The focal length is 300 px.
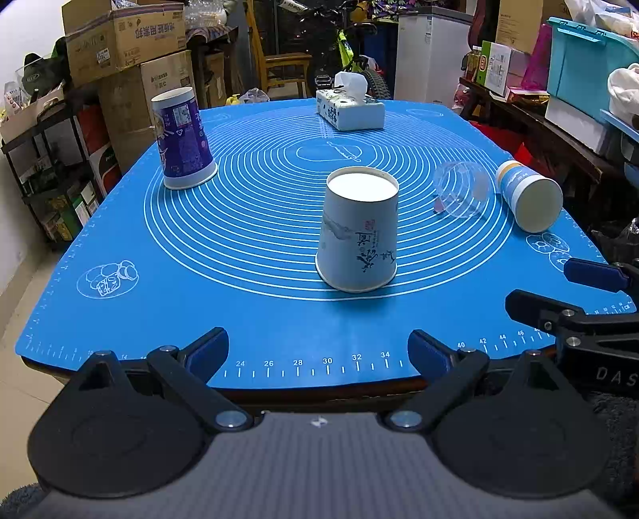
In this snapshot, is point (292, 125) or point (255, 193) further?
point (292, 125)

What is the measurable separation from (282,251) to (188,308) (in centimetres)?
9.8

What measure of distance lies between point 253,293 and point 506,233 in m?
0.272

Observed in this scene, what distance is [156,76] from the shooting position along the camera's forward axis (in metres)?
0.810

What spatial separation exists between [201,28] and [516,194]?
141.1 cm

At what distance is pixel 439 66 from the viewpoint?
1224mm

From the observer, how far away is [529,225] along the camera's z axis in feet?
0.917

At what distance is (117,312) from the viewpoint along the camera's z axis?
0.709ft

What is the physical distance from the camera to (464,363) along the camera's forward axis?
0.278ft

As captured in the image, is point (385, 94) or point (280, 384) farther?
point (385, 94)

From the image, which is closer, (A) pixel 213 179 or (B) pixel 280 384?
(B) pixel 280 384

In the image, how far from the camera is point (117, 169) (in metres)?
1.018

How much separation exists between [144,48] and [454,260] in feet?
3.737

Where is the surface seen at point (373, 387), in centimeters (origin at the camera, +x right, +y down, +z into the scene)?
(3.4, 8.2, 17.9)

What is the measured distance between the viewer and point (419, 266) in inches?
9.91

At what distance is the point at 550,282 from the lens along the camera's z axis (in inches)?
9.14

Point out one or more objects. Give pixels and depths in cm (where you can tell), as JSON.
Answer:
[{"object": "blue mat", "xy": [260, 319], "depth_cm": 21.5}, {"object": "clear plastic cup", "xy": [461, 195]}, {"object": "purple cup", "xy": [182, 139], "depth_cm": 31.8}, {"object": "tissue box", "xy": [350, 111], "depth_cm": 46.3}]

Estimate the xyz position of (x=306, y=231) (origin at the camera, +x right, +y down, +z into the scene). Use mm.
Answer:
(-14, -29, 288)
